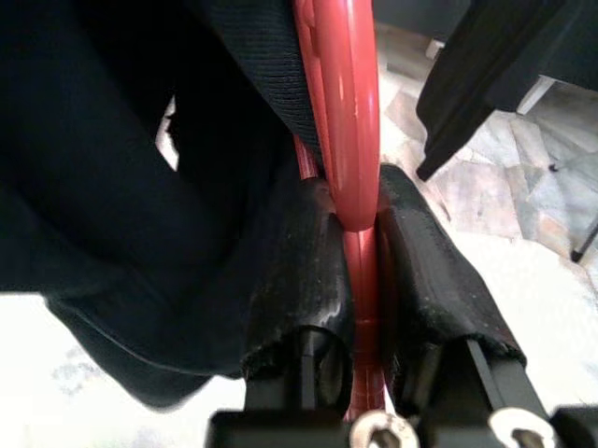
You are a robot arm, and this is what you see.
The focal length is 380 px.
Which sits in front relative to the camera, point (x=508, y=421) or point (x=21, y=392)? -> point (x=508, y=421)
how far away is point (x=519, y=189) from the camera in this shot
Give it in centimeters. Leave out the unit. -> 125.0
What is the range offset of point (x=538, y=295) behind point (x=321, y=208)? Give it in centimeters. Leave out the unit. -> 95.2
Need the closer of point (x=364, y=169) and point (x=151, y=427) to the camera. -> point (x=364, y=169)
